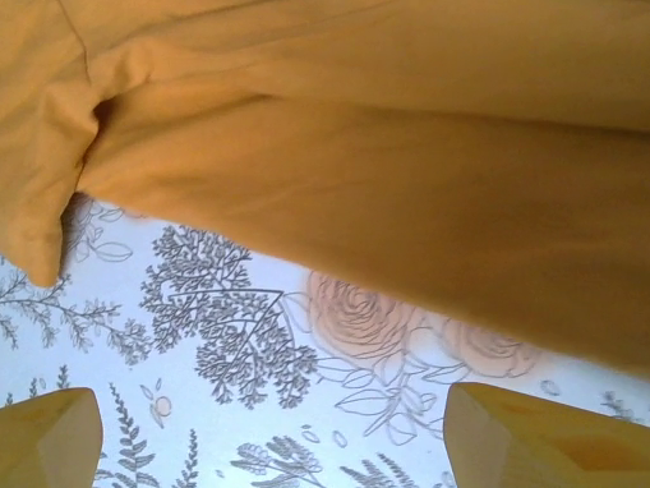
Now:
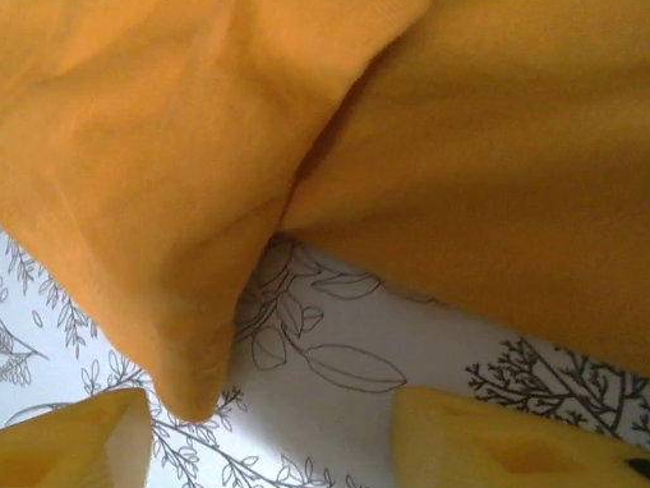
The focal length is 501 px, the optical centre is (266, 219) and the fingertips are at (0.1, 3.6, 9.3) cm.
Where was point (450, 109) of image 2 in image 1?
[136, 135]
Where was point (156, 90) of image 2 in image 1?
[27, 134]
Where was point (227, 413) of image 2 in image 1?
[64, 287]
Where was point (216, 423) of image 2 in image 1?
[59, 293]
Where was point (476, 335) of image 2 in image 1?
[156, 227]
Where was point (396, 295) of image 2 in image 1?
[129, 216]
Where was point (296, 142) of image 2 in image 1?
[75, 150]
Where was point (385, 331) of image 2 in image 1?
[125, 233]
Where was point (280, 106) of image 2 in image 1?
[67, 136]
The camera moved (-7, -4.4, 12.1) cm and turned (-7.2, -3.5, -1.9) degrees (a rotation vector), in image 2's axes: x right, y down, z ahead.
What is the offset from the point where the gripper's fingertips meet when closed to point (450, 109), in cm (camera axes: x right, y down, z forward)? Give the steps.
In image 1: (136, 135)
Lens distortion: small
With the camera's turn undone = (136, 135) rotated by (7.2, 3.5, 1.9) degrees = (169, 66)
Parallax in x = 169 - 450 = -281 px
Pixels from centre = 169 - 266 = -97 px
Depth = (focal length × move right - pixels from centre × move ahead) / parallax = (501 × (-7) - (-97) × 12.1) / (-281) = (-3507 - (-1173.7)) / (-281) = -2333.3 / (-281) = 8.3 cm
Right of the camera = (x - centre x) × depth / focal length = (450 - 266) × 8.3 / 501 = 3.0 cm
Down from the camera = (y - centre y) × depth / focal length = (109 - 219) × 8.3 / 501 = -1.8 cm
From the fingertips = (right, down, depth) - fingertips = (3.0, -1.8, 8.3) - (0.1, 3.6, 9.3) = (2.9, -5.4, -1.0) cm
Between the fingers? no
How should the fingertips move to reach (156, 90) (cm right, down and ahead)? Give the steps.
In image 1: (27, 134)
Lens distortion: small
With the camera's turn undone = (27, 134) rotated by (7.2, 3.5, 1.9) degrees = (61, 63)
Parallax in x = 61 - 156 = -95 px
Pixels from centre = 61 - 266 = -205 px
Depth = (focal length × move right - pixels from centre × move ahead) / parallax = (501 × (-7) - (-205) × 12.1) / (-95) = (-3507 - (-2480.5)) / (-95) = -1026.5 / (-95) = 10.8 cm
Right of the camera = (x - centre x) × depth / focal length = (156 - 266) × 10.8 / 501 = -2.4 cm
Down from the camera = (y - centre y) × depth / focal length = (90 - 219) × 10.8 / 501 = -2.8 cm
From the fingertips = (right, down, depth) - fingertips = (-2.4, -2.8, 10.8) - (0.1, 3.6, 9.3) = (-2.5, -6.4, 1.5) cm
Between the fingers? no
